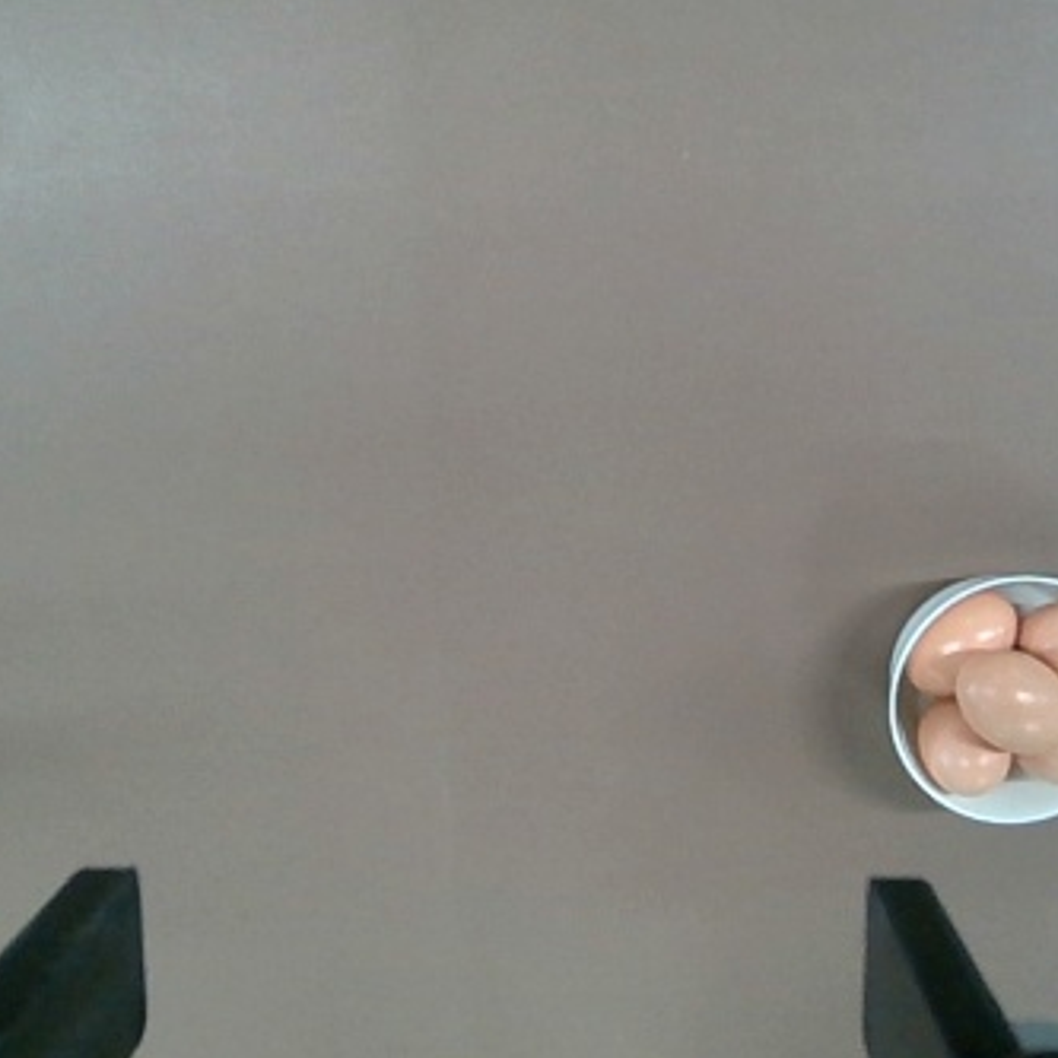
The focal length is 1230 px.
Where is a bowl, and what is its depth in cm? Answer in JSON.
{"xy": [1021, 799], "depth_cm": 56.9}
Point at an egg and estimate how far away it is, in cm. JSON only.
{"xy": [980, 624], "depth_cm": 55.8}
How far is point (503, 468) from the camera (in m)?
0.585
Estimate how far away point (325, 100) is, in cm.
55.8
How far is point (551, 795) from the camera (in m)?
0.611
